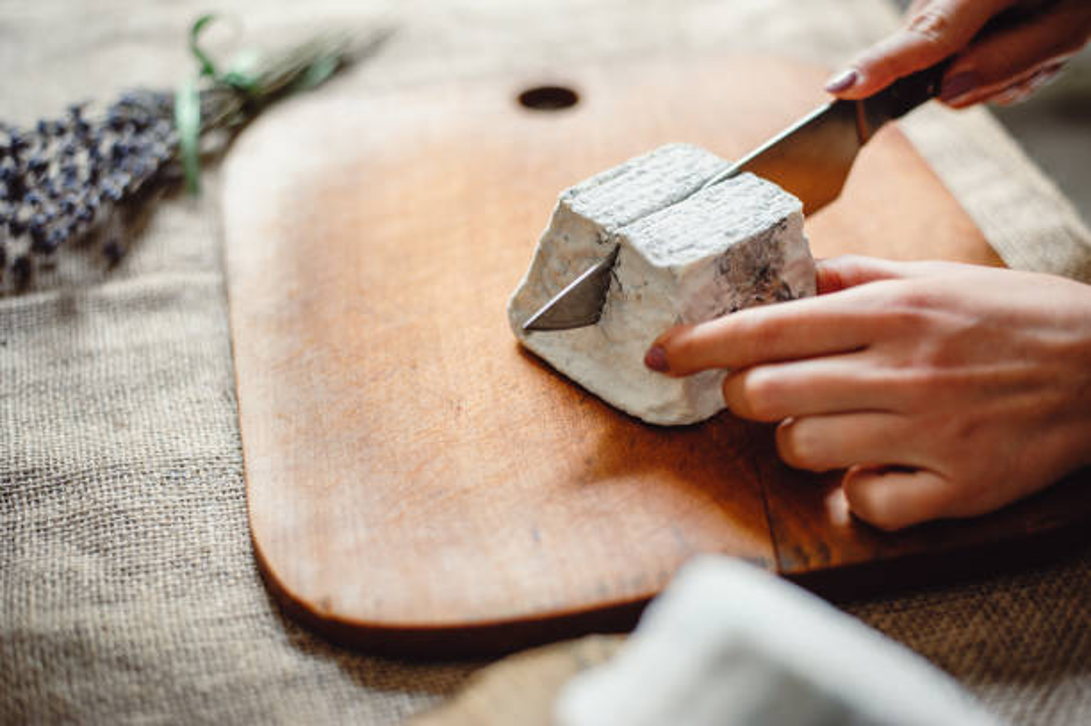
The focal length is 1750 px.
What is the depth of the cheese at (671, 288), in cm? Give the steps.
Opposite edges: (750, 173), (603, 402)
Actual size ≈ 8.6 cm
Size in the image = √((750 - 603)² + (402 - 173)²) = 272 px
Depth = focal length · actual size / size in the image = 1750 · 8.6 / 272 = 55.3 cm
